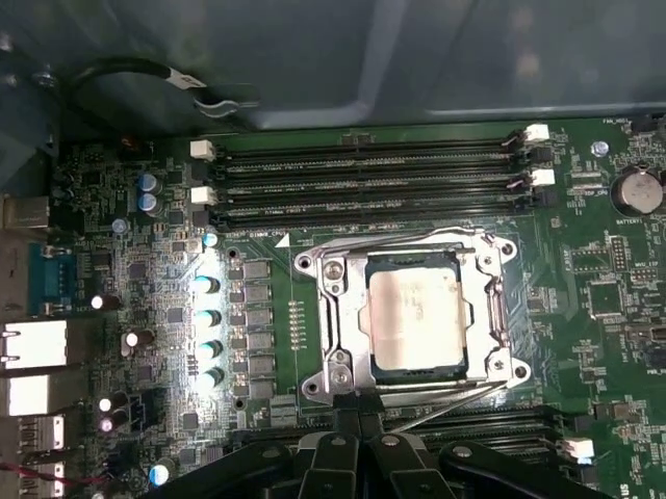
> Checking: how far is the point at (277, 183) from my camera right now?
approx. 190mm
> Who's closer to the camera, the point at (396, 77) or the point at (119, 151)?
the point at (396, 77)
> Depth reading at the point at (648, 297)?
approx. 195mm
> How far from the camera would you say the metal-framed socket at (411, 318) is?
approx. 181mm
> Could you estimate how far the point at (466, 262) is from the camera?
approx. 186mm
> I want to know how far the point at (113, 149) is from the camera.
approx. 192mm
